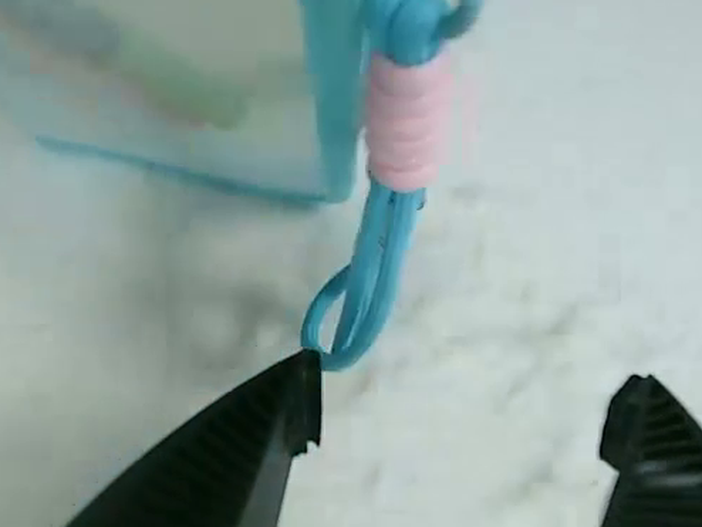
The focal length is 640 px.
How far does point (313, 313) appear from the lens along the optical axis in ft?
0.723

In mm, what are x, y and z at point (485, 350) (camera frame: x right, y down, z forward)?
(49, 32, 232)

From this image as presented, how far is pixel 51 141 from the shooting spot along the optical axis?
244mm

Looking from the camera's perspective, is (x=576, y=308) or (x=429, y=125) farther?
(x=576, y=308)

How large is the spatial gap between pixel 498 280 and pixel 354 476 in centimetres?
9.1

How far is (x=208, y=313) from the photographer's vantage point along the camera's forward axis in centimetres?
22.9

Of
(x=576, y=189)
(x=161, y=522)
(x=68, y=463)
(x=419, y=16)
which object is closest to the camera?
(x=161, y=522)

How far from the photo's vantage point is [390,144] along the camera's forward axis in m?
0.138

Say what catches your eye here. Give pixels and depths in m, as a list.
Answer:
- pink bead (402, 124): 0.133 m

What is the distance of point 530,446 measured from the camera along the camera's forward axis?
0.219 meters

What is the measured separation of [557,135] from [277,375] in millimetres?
203

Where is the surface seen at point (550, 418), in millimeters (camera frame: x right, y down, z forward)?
(71, 55, 224)

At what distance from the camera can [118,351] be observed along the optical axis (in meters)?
0.220

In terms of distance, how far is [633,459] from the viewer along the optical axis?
9.8cm

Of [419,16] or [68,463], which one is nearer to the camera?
[419,16]

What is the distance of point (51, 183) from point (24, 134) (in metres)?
0.025

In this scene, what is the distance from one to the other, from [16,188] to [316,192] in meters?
0.111

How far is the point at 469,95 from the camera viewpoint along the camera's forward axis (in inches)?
11.06
